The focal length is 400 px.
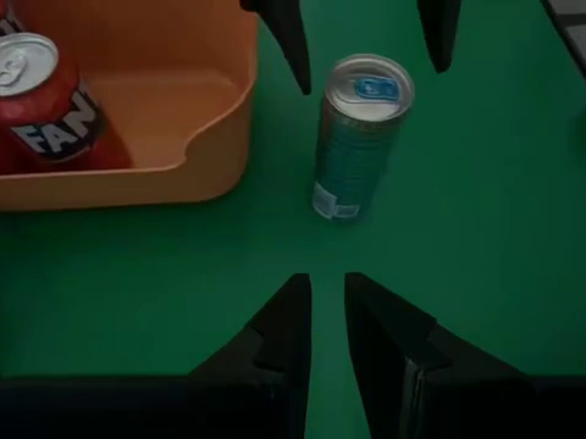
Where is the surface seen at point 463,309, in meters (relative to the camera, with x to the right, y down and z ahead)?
(0.135, 0.071, 0.314)

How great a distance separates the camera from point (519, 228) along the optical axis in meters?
0.345

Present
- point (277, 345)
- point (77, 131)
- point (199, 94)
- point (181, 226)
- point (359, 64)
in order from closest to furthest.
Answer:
point (277, 345) < point (359, 64) < point (77, 131) < point (181, 226) < point (199, 94)

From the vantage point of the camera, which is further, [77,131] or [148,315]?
[148,315]

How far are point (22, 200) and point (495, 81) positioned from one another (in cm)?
46.1

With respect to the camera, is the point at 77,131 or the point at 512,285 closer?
the point at 77,131

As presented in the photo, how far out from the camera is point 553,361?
0.298 m

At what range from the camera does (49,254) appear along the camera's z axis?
326 millimetres

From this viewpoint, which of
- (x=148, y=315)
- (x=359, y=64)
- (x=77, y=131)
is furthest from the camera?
(x=148, y=315)

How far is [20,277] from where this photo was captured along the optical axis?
1.039 ft

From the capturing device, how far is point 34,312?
305 mm

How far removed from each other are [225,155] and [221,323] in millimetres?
129

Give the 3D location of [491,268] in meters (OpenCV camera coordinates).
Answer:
(0.164, 0.041, 0.328)

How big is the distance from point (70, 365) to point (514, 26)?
1.840 feet

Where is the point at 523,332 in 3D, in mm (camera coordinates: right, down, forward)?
(179, 88, 307)

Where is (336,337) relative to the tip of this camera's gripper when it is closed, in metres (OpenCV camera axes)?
(0.025, 0.070, 0.193)

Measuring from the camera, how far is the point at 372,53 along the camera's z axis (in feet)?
1.425

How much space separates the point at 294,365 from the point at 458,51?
0.465 metres

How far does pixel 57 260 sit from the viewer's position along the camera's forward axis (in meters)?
0.324

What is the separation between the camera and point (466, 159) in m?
0.376

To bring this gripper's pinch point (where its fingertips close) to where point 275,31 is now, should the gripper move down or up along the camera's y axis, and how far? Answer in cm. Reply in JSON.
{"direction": "up", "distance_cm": 12.4}

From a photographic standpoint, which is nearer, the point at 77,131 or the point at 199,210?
the point at 77,131

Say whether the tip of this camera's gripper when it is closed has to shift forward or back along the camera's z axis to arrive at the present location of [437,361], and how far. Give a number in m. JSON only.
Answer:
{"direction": "back", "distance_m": 0.049}

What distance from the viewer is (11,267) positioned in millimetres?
320

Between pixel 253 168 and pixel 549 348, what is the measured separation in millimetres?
283

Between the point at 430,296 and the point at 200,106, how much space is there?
0.277 m

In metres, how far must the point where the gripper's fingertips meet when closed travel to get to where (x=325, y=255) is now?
0.223
